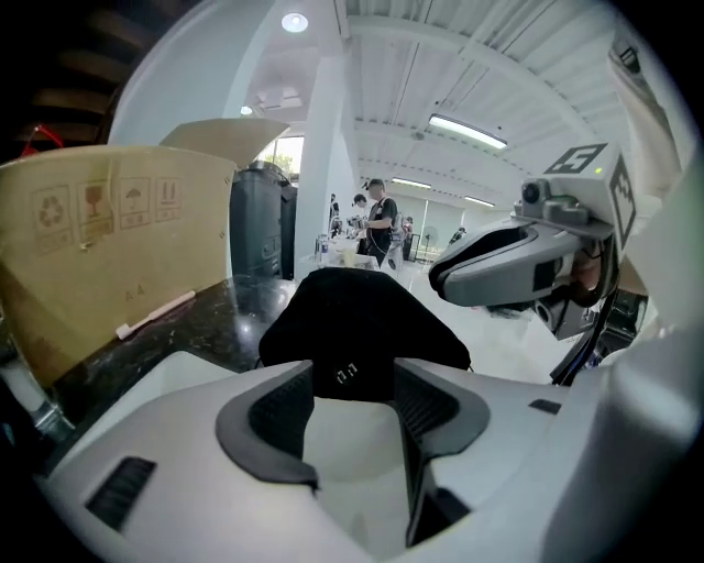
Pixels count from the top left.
Operator: Give me the depth of point (221, 342). Report lengths in cm.
Robot: 17.9 cm.
Operator: Given the dark bin at (259, 231) and point (320, 167), return the one farther from the camera.
Robot: Point (320, 167).
Operator: Report the point-to-point distance between the dark bin at (259, 231) and point (245, 322). Report lengths in cm.
Robot: 80.3 cm.
Operator: Find the depth of point (408, 142). Report lengths in cm.
Robot: 267.1 cm.
Operator: Depth estimate for point (245, 322), please. Report lengths in cm.
Robot: 23.1 cm.
Operator: Could you check if point (254, 341) is closer to the camera than 10 cm? True or false?
Robot: False.
